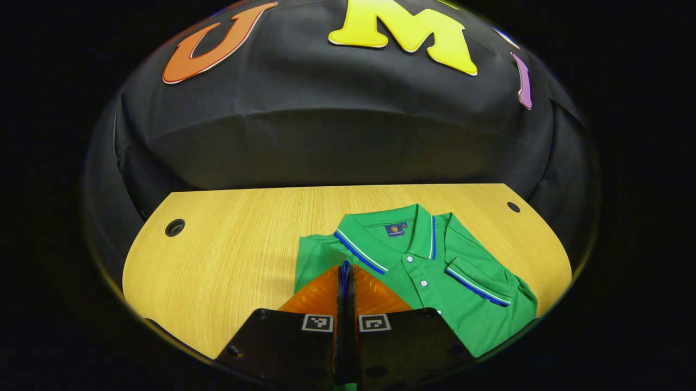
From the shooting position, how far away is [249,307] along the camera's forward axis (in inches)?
5.02

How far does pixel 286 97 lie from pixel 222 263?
11.65 inches

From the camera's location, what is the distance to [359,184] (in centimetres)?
36.8

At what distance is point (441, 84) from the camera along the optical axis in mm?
220

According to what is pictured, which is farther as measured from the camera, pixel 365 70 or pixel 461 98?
pixel 461 98

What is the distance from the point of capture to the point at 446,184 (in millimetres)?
377

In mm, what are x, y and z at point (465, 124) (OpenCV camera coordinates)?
(256, -182, 279)

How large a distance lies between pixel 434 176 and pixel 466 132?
0.146 meters

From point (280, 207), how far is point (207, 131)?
23.4cm

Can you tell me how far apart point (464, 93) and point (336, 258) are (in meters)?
0.414

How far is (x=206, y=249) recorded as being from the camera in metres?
0.182

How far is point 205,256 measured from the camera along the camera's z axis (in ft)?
0.563

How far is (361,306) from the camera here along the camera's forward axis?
0.082m

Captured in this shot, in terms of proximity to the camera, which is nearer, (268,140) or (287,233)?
(287,233)

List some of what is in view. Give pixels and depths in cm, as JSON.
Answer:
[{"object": "green polo shirt", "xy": [435, 294], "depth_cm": 15.7}, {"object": "wooden table", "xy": [228, 255], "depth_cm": 18.4}]

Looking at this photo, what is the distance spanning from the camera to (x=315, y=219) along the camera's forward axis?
0.869 feet

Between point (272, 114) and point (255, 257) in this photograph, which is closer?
point (255, 257)

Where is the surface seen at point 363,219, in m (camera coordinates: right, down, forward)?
(0.025, 0.038, 0.268)
